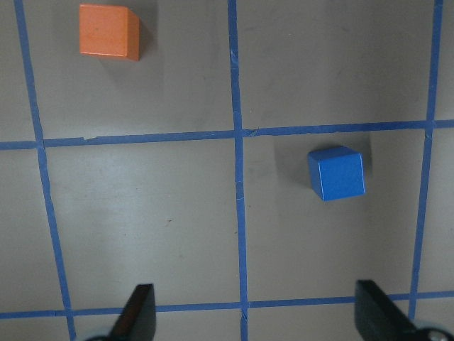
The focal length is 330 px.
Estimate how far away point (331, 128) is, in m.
0.41
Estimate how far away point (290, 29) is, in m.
0.38
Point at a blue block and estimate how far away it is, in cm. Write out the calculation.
Pixel: (336, 170)
Edge pixels: (310, 177), (362, 169)
Size in pixels = √((362 − 310)² + (177 − 169)²) = 53 px
Physical size ≈ 6.1 cm
Distance from the camera = focal length × physical size / size in pixels = 330 × 6.1 / 53 = 38.0 cm
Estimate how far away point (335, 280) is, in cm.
45.1
